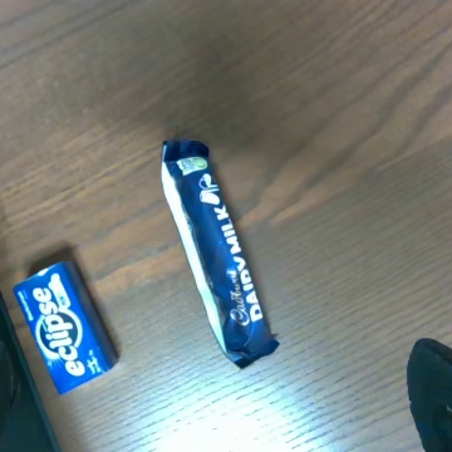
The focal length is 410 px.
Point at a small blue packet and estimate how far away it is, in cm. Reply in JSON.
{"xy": [202, 220], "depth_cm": 25.2}
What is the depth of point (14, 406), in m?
0.261
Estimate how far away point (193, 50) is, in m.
0.289
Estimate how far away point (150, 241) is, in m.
0.282
